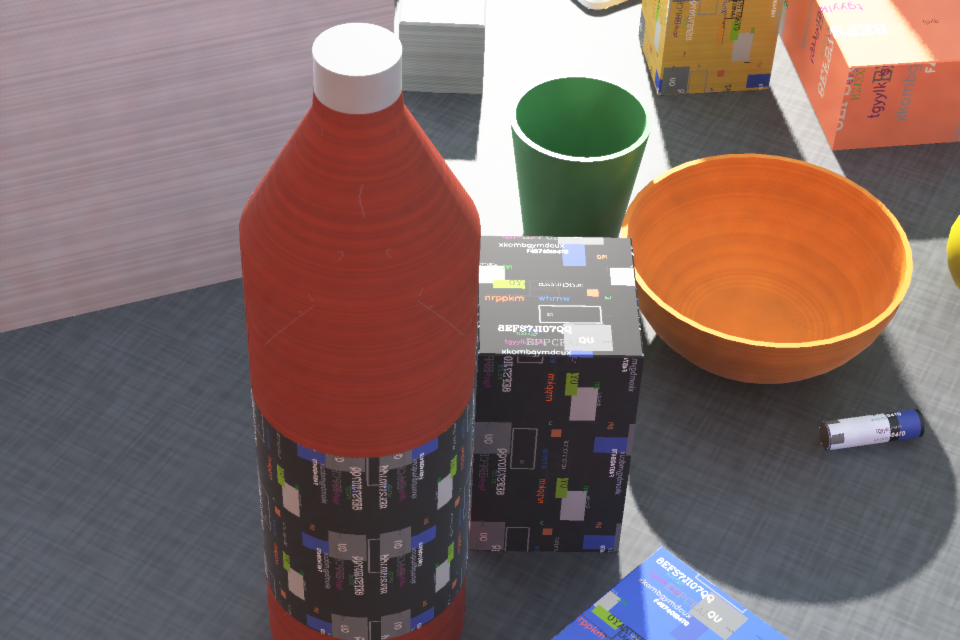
I'd like the distance from the camera to the bowl @ (765, 265).
[a] 99.5 cm
[b] 177.5 cm
Answer: [a]
I'd like the distance from the camera to the battery @ (872, 429).
[a] 90.6 cm
[b] 45.2 cm
[c] 22.5 cm
Answer: [a]
I'd like the distance from the camera to the block @ (443, 45).
[a] 51.5 cm
[b] 74.8 cm
[c] 108.6 cm
Answer: [c]
I'd like the distance from the camera to the surface at (185, 116).
[a] 37.3 cm
[b] 58.1 cm
[c] 90.4 cm
[d] 140.7 cm
Answer: [c]
I'd like the distance from the camera to the box @ (554, 393).
[a] 42.5 cm
[b] 78.5 cm
Answer: [b]
I'd like the distance from the camera to the surface at (450, 407).
[a] 69.7 cm
[b] 108.1 cm
Answer: [a]
Can you tell if the surface at (951, 549) is more than 200 cm away from the camera?
[a] Yes
[b] No
Answer: [b]
